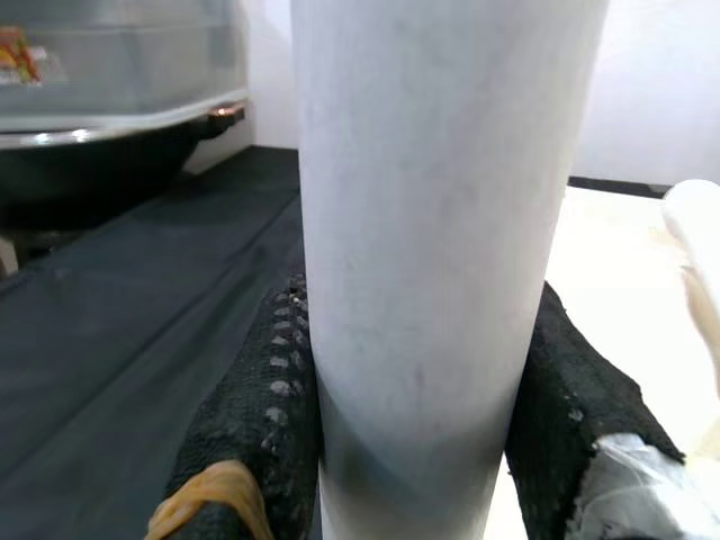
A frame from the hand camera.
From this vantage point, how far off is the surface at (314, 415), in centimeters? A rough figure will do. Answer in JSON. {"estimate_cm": 7}
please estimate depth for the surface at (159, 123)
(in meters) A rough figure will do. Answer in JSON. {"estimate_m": 0.48}
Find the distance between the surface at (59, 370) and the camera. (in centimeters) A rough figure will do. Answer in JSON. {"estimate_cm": 28}
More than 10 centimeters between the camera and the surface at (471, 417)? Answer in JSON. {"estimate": false}
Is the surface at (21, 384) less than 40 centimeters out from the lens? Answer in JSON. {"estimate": true}
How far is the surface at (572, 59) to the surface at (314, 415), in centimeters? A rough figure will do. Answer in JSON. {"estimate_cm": 6}
